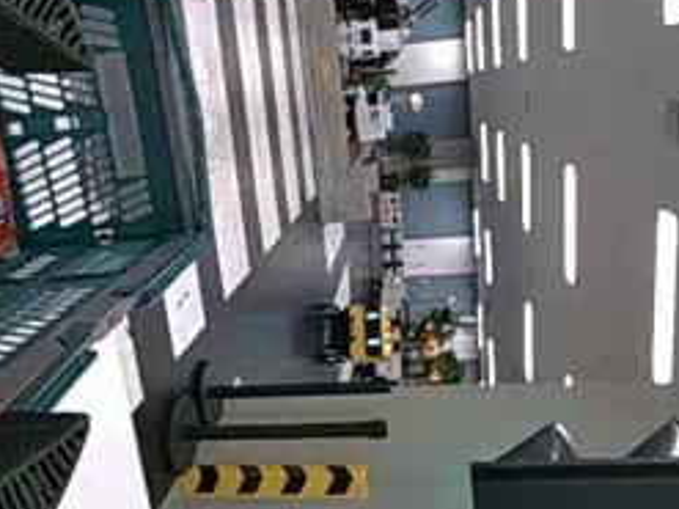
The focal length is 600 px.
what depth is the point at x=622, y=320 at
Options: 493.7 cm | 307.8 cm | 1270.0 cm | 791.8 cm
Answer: 493.7 cm
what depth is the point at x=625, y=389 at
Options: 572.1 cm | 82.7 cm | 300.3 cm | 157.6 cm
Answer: 300.3 cm
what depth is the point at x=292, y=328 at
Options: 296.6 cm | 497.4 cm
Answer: 497.4 cm
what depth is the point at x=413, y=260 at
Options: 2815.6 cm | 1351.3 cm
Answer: 1351.3 cm
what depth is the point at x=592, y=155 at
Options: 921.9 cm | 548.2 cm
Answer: 548.2 cm
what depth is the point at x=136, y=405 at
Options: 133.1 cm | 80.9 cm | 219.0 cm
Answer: 219.0 cm
